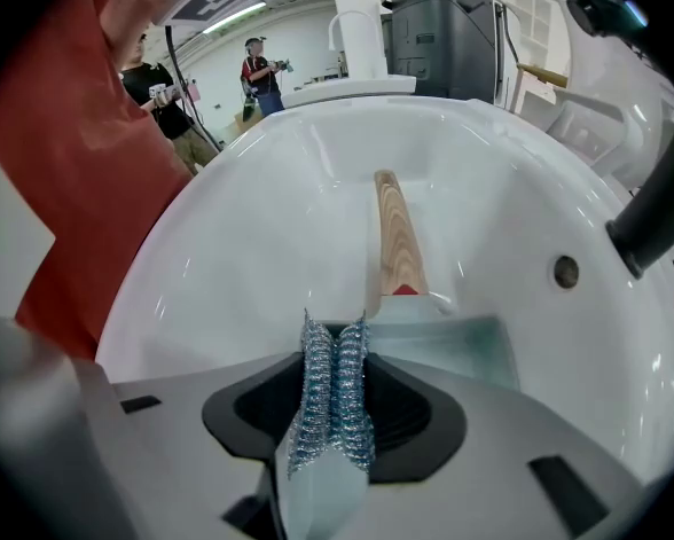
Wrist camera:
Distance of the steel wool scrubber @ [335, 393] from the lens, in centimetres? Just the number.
7.9
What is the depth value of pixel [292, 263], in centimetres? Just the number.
17.5
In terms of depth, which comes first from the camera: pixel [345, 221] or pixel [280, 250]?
pixel [280, 250]
